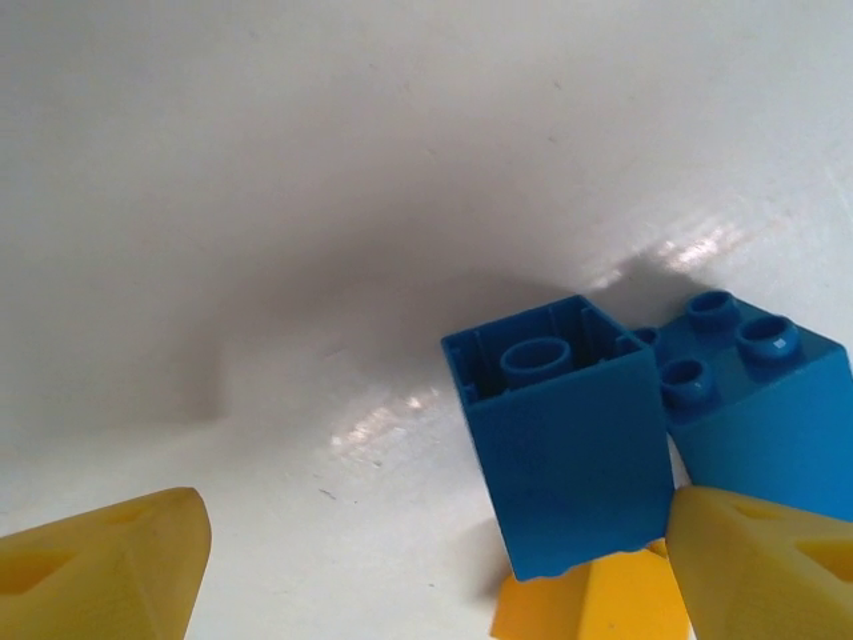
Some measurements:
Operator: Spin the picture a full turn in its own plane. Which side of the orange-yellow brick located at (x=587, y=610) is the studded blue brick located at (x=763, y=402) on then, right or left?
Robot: right
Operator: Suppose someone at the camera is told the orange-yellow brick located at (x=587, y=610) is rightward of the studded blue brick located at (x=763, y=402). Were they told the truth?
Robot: no
